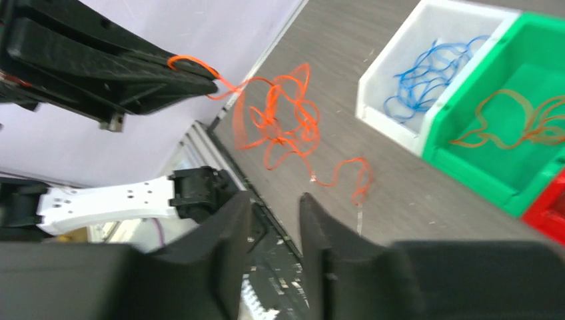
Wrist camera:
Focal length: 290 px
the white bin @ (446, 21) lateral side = Right.
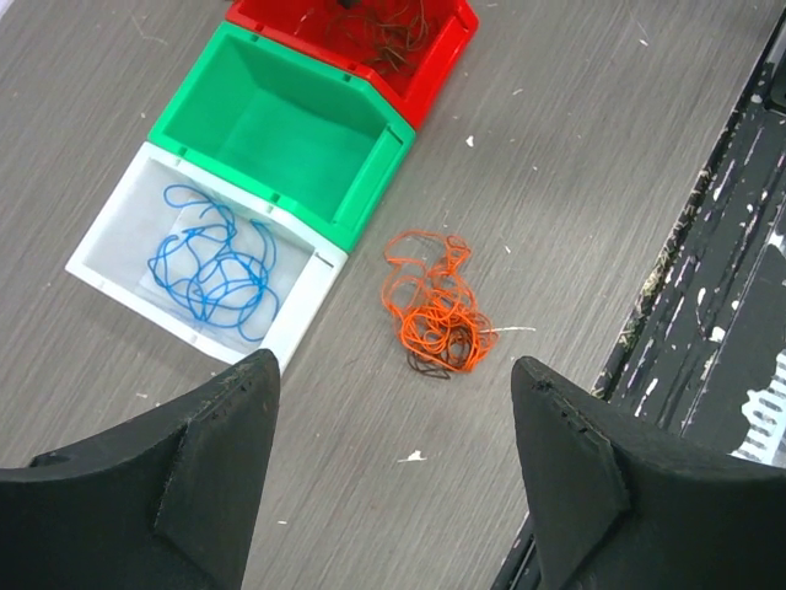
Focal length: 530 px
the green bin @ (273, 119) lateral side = Left.
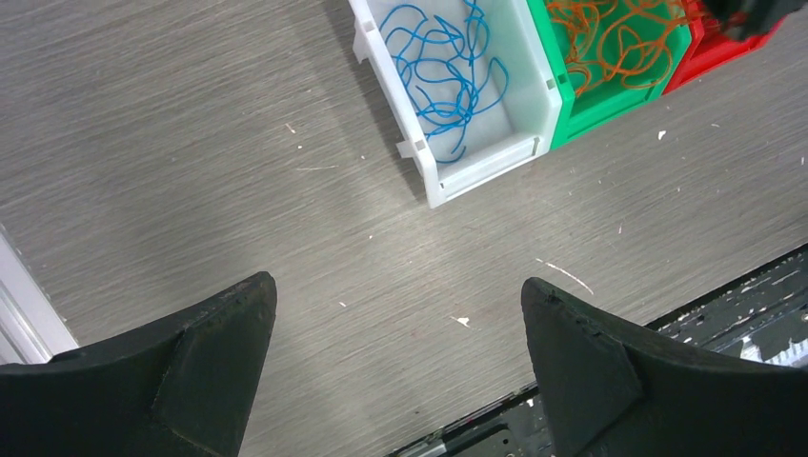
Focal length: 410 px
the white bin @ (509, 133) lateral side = Right.
